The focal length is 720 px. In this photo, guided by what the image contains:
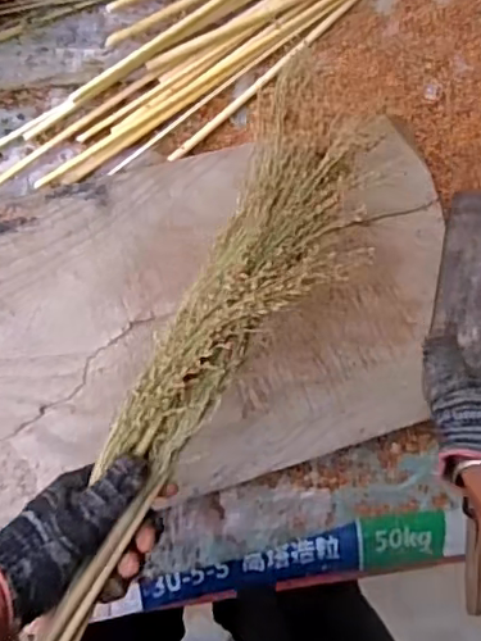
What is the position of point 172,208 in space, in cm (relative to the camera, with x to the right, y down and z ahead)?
(-6.3, -10.7, 68.0)

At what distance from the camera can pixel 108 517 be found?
530 millimetres

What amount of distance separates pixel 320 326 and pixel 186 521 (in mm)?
225

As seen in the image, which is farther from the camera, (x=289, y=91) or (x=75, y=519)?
(x=289, y=91)

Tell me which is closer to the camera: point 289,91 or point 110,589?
point 110,589

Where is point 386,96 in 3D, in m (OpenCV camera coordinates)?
(0.153, -0.235, 0.718)

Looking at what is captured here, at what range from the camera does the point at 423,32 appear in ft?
2.359

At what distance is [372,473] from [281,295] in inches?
11.09

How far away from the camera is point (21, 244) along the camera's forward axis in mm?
671

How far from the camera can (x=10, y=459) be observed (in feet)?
2.227

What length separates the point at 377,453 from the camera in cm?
73.6

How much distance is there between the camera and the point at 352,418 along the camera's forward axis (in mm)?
693

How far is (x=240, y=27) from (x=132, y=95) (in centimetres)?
13.0

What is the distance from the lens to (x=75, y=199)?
671mm

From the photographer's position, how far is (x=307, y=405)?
0.690 meters

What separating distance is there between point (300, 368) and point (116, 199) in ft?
0.767

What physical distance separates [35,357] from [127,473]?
18.5 cm

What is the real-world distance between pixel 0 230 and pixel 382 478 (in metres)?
0.434

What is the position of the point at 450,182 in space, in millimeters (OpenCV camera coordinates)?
(217, -141, 710)

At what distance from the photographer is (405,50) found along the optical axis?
2.356 ft
